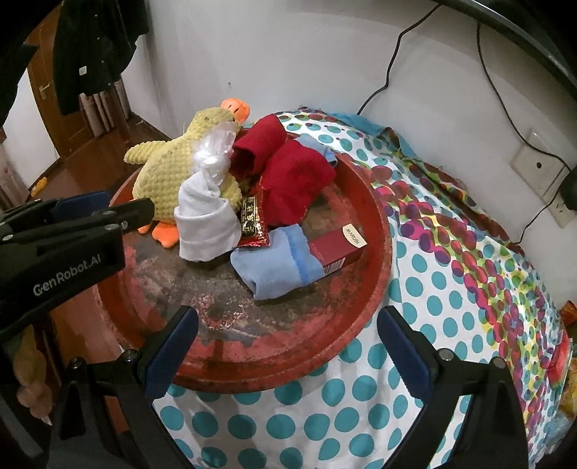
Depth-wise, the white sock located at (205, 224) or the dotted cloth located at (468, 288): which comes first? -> The white sock
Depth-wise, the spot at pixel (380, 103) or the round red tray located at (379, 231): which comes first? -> The round red tray located at (379, 231)
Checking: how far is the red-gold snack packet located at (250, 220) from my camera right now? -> 0.181m
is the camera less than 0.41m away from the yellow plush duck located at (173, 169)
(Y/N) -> Y
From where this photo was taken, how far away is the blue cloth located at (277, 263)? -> 0.169m
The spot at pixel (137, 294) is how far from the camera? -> 0.172m
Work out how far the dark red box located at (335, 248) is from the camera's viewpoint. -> 0.181m
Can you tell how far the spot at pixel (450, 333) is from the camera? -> 0.171m
